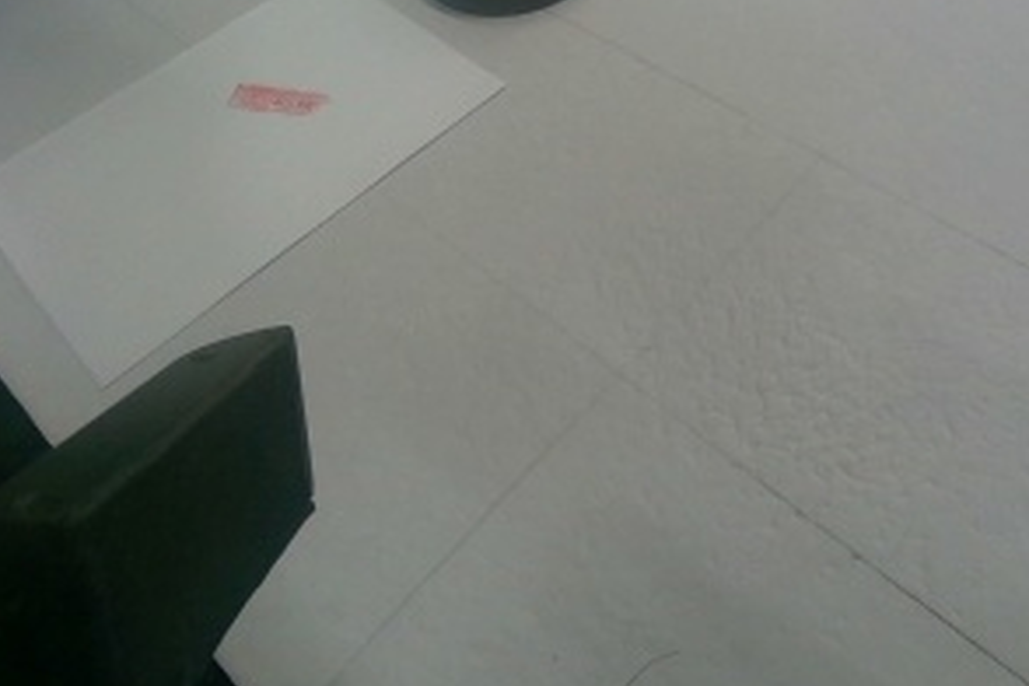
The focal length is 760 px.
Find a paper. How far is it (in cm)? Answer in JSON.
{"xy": [201, 187], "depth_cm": 23.5}
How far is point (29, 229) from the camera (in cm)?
23.2
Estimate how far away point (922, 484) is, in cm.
17.1
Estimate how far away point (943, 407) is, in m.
0.180
